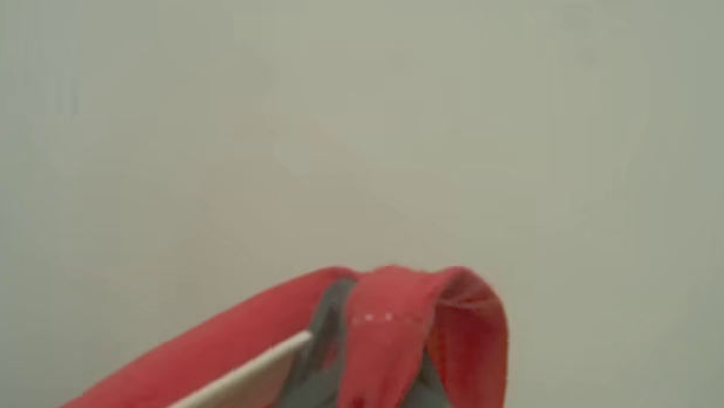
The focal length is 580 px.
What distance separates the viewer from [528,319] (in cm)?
41.3

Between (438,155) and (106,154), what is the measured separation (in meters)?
0.284

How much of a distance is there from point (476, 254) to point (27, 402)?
482 millimetres

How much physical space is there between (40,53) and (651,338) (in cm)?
53.5

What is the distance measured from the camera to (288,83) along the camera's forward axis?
0.447 meters

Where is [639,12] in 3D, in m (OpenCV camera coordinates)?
(0.184, -0.126, 0.389)

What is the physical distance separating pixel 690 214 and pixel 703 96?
0.253ft

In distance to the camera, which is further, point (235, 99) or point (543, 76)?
point (235, 99)

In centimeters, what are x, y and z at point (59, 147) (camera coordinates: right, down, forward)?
(-26.1, -4.8, 51.9)

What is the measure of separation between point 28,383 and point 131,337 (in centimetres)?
14.5

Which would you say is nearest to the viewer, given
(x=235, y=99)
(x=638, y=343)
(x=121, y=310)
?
(x=638, y=343)

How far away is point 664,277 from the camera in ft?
1.250

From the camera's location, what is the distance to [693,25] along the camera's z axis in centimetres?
38.1

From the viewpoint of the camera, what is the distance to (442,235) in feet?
1.399

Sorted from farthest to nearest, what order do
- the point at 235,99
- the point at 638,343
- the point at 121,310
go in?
the point at 121,310
the point at 235,99
the point at 638,343

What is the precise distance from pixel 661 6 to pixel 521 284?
0.206 metres

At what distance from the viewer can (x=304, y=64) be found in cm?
44.1

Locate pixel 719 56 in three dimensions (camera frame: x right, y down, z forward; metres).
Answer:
(0.233, -0.096, 0.376)

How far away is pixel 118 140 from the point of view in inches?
19.65

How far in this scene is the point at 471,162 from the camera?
1.357 ft

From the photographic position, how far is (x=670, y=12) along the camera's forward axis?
1.263 ft

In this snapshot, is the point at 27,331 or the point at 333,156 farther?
the point at 27,331

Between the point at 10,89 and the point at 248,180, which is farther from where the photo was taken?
the point at 10,89
